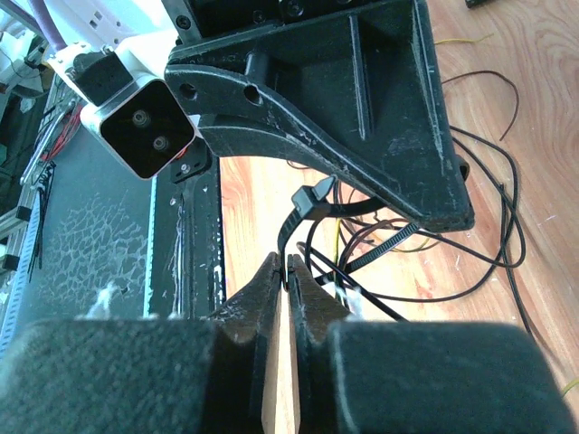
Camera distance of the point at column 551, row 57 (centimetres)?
30.5 cm.

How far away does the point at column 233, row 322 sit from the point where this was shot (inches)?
3.0 in.

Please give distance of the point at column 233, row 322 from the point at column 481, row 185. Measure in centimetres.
28.6 cm.

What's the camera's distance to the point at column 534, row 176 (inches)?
11.0 in.

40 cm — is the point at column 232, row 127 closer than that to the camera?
Yes.

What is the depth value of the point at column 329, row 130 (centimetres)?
11.7 cm.

